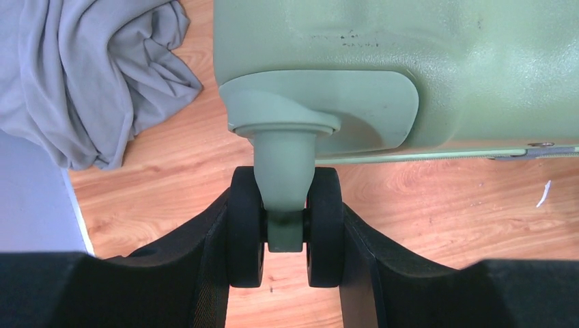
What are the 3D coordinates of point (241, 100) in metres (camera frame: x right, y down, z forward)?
(-0.016, -0.020, 0.091)

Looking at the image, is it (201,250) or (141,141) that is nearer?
(201,250)

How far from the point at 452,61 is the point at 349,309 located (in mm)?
88

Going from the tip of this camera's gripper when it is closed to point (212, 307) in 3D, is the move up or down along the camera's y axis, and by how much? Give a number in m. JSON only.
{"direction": "down", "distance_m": 0.018}

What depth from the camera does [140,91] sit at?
0.327 meters

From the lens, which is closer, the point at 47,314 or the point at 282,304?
the point at 47,314

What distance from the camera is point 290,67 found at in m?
0.086

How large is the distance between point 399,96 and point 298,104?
1.26 inches

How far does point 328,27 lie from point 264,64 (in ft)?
0.069

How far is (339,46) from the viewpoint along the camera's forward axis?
0.280 ft

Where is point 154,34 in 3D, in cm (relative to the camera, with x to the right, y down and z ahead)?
(-15.6, -14.8, 32.5)

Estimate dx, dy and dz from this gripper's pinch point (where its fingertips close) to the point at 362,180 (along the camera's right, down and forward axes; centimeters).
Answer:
(8.1, -0.3, 20.1)

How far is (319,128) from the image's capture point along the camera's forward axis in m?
0.096

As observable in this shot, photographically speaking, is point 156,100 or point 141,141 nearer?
point 156,100

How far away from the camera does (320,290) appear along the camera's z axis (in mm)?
364

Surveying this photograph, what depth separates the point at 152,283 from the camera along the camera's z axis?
0.150 feet

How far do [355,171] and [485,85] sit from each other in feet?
0.850

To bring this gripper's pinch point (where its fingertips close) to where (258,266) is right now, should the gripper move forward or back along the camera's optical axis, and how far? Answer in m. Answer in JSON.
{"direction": "back", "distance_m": 0.041}

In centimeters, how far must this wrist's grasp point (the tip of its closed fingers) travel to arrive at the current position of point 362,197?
22.0

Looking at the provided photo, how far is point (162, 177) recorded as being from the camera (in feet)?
1.197

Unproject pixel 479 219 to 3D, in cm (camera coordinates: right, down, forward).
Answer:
(21.9, 6.2, 34.6)

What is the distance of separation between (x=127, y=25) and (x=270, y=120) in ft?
0.952

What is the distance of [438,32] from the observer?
0.086m

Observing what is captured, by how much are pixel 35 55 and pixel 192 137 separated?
165 millimetres

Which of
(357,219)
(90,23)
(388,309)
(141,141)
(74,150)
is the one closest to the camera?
(388,309)

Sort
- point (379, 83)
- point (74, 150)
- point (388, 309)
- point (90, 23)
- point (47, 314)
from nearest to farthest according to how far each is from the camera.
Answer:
point (47, 314), point (388, 309), point (379, 83), point (90, 23), point (74, 150)

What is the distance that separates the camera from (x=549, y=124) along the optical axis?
0.327 ft
